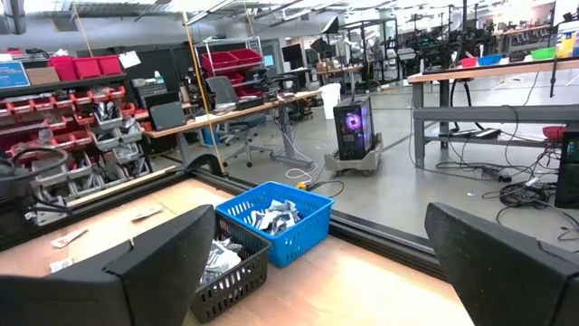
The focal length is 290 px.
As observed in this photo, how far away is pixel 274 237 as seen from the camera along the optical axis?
1.193 feet

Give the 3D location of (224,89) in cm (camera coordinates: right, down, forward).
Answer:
(-62.4, -70.9, 276.9)

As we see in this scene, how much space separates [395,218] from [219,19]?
362.0 centimetres

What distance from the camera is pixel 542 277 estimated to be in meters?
0.062

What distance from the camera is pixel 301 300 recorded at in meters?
0.326

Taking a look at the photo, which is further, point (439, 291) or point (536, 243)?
point (439, 291)

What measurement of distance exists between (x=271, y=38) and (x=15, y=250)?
13.192ft

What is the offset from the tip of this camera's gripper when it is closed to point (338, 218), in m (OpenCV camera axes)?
(0.063, 0.065, 0.340)

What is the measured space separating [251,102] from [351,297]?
97.69 inches

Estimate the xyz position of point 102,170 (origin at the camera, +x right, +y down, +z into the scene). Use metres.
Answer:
(-1.538, 0.053, 2.376)

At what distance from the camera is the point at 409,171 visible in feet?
7.631

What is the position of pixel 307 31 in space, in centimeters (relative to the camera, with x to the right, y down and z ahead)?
(23.3, -189.3, 415.9)

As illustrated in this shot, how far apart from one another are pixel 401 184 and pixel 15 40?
4.407 m

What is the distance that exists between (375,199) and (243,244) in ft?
5.688

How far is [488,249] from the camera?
0.076 meters

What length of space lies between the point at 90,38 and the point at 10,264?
4.102 meters

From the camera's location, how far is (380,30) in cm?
400.3

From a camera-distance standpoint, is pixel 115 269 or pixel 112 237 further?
pixel 112 237

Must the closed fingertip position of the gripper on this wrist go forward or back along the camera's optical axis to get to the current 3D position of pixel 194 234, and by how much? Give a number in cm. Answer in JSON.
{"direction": "back", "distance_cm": 2.1}

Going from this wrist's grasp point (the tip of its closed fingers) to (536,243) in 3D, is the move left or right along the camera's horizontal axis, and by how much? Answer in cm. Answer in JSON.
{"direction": "right", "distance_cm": 5.0}

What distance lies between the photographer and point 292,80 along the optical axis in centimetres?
340.2

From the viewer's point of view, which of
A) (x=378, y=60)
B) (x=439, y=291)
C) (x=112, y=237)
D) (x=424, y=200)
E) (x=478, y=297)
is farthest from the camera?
(x=378, y=60)

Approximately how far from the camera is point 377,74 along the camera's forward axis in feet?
13.806

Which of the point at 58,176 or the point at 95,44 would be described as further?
the point at 95,44

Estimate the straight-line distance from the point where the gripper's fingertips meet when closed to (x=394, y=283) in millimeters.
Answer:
268

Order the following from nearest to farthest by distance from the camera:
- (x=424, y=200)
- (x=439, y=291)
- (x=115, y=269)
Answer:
1. (x=115, y=269)
2. (x=439, y=291)
3. (x=424, y=200)

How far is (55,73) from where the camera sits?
1874mm
